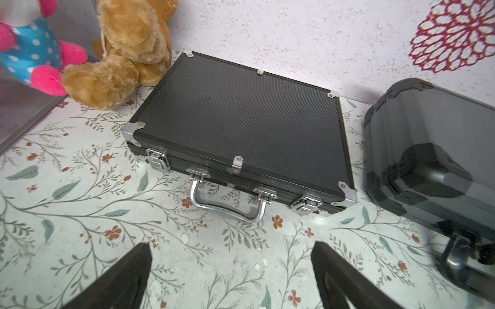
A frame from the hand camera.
Operator: Moving forward 0.2 metres along where it's aimed, does the hand stay short of the silver handle at (x=226, y=210)?
Robot: no
Operator: Would you say the silver handle at (x=226, y=210) is left or right of the gripper?
Robot: left
